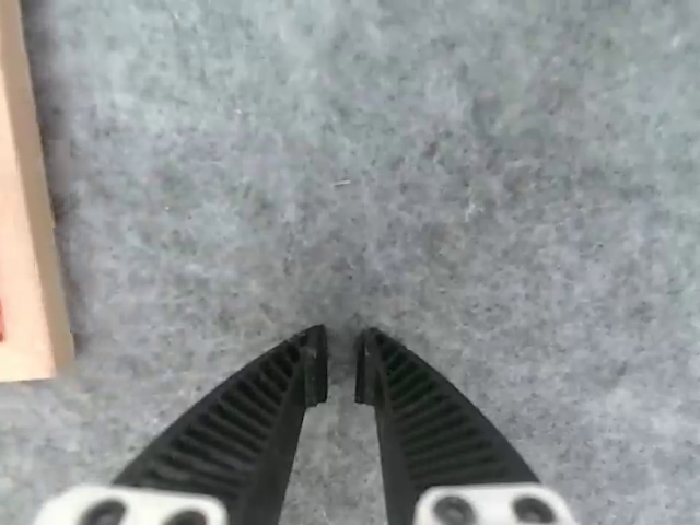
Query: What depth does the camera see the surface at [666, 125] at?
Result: About 11.4 cm
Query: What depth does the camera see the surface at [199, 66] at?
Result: About 10.9 cm
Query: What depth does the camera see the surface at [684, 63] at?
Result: About 11.1 cm
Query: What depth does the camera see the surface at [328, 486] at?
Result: About 13.2 cm
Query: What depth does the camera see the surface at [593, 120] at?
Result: About 11.3 cm
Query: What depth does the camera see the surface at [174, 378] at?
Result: About 12.5 cm
